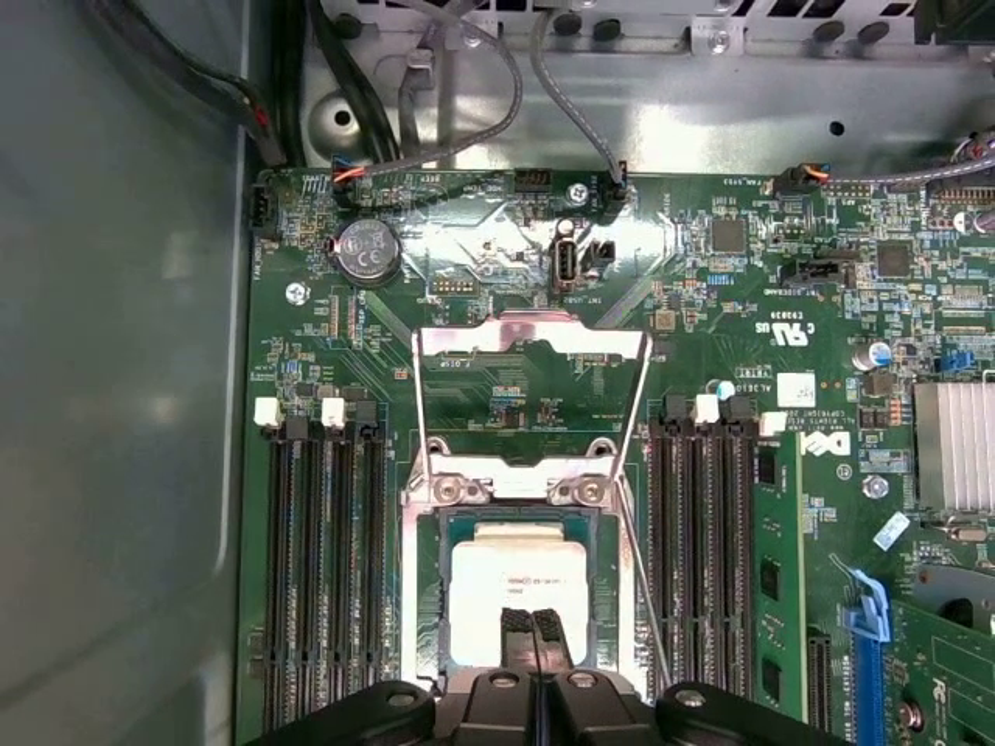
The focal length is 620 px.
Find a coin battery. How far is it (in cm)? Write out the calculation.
Location: (369, 247)
Endpoints: (345, 227), (391, 278)
Span in pixels = √((391 - 345)² + (278 - 227)²) = 69 px
Physical span ≈ 2.3 cm
Depth = focal length × physical span / span in pixels = 620 × 2.3 / 69 = 20.7 cm
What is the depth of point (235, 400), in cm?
20.0
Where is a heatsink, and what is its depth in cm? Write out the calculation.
Location: (952, 443)
Endpoints: (954, 383), (954, 512)
Span in pixels = 512 - 383 = 129 px
Physical span ≈ 4.2 cm
Depth = focal length × physical span / span in pixels = 620 × 4.2 / 129 = 20.2 cm
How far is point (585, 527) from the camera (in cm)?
19.7
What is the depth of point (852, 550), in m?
0.204
